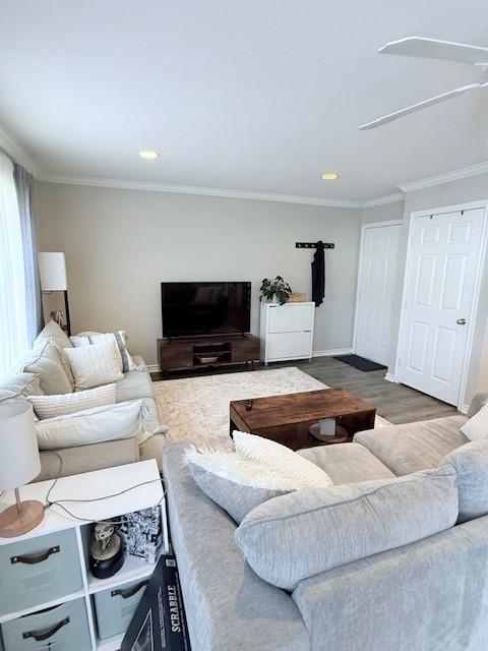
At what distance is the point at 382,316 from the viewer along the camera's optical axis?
496 cm

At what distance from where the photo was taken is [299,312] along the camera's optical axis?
15.9ft

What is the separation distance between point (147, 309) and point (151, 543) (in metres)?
3.42

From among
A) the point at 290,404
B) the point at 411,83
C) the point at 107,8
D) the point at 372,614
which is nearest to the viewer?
the point at 372,614

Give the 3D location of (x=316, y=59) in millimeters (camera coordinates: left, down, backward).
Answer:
(-349, -1277, -1585)

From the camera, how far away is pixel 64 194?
3.88 meters

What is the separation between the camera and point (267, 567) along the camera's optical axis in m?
0.79

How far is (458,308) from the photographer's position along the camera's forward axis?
11.4ft

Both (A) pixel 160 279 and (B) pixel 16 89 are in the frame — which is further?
(A) pixel 160 279

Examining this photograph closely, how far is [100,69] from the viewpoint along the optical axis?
1710mm

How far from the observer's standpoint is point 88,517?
1.12 metres

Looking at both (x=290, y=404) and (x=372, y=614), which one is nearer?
(x=372, y=614)

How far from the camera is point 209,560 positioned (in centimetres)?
89

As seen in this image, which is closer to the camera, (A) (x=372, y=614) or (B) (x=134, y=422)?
(A) (x=372, y=614)

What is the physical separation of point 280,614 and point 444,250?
382 centimetres

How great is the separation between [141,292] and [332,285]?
2.96 m

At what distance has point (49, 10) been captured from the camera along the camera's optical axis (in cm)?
130

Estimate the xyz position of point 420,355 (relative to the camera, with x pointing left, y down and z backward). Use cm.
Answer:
(-211, 36, -396)

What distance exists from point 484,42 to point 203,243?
3460 mm

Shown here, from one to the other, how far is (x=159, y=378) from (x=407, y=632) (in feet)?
12.1

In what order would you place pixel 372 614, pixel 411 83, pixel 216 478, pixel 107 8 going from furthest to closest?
pixel 411 83 > pixel 107 8 > pixel 216 478 > pixel 372 614

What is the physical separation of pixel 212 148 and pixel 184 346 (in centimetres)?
232

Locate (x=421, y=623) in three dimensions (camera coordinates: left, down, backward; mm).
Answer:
(-473, 793, -880)
